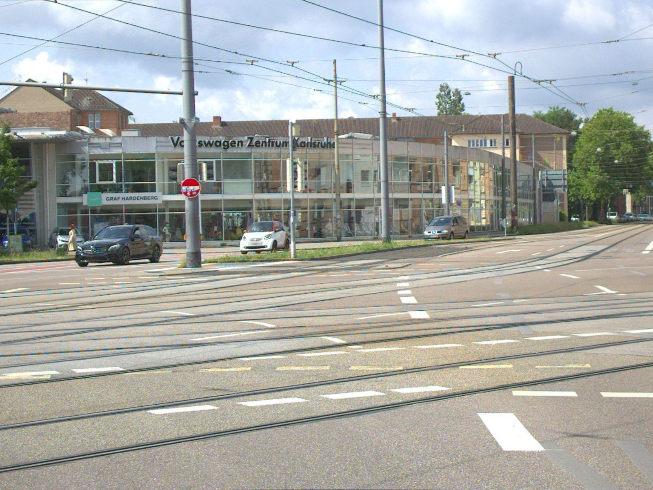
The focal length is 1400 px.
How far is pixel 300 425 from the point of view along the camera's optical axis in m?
9.63

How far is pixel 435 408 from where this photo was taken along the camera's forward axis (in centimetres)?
1041

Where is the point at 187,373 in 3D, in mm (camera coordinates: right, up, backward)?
(-1300, -1192, -13136)

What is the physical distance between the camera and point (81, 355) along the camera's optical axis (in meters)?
15.0

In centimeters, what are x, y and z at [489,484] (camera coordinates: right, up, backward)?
(89, -129, -762)

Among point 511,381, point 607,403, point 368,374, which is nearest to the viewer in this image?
point 607,403

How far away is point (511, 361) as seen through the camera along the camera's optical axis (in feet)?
44.8

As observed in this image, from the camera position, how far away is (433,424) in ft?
31.7

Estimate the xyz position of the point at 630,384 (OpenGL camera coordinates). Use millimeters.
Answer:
(2540, -1154, -11661)

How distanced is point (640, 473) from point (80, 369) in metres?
6.93

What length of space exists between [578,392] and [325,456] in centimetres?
349

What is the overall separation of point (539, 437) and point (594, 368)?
3964 mm

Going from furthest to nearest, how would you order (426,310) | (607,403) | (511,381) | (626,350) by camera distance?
(426,310) > (626,350) > (511,381) > (607,403)

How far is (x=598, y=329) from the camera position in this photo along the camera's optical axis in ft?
55.2

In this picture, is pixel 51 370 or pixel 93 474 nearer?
pixel 93 474

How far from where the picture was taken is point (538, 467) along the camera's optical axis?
809 centimetres

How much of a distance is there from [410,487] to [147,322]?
12711 mm

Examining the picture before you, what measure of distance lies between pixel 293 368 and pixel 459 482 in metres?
5.63

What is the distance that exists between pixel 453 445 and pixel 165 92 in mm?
34924

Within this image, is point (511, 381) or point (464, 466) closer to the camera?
point (464, 466)

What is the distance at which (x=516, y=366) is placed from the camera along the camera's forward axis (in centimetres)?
1307

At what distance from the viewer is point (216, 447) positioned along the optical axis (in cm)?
890

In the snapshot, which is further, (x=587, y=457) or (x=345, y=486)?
(x=587, y=457)
